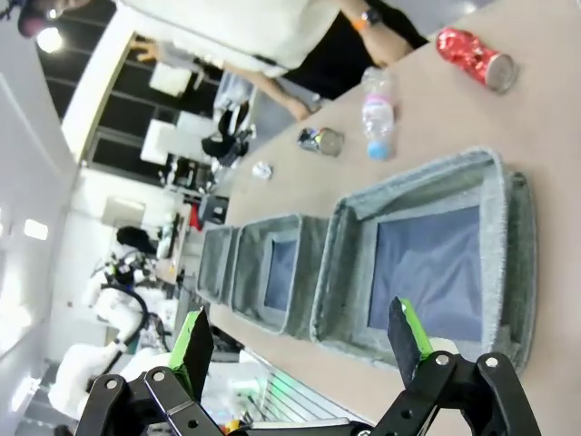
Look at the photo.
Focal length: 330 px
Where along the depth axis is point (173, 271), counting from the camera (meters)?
~2.360 m
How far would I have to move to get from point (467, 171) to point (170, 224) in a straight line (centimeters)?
~267.0 cm
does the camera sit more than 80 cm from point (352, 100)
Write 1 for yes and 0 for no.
0
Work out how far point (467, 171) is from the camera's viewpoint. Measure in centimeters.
~31.0 cm
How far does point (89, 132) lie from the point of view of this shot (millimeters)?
~4782 mm
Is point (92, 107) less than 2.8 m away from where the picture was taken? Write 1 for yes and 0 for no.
0
